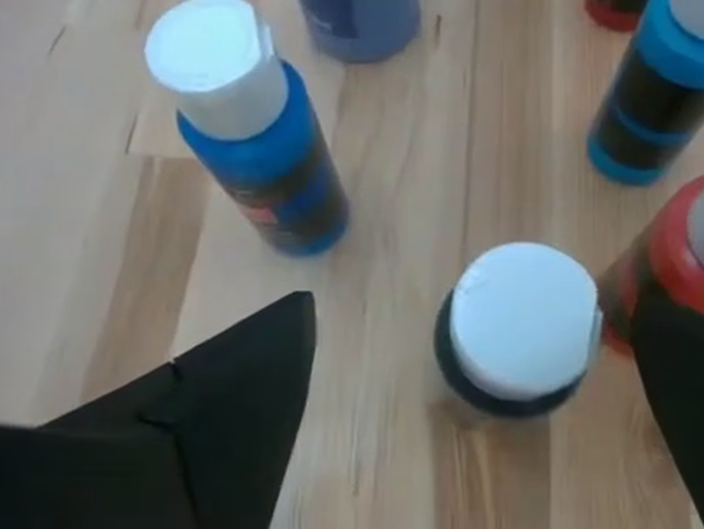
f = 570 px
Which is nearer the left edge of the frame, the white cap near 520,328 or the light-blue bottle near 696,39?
The white cap
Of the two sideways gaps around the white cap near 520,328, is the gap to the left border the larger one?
Yes
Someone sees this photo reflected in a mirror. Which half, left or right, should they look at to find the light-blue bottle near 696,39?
Left
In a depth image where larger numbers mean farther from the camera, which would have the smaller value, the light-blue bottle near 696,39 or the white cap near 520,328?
The white cap
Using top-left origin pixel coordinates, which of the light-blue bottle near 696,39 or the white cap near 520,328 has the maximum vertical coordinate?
The white cap
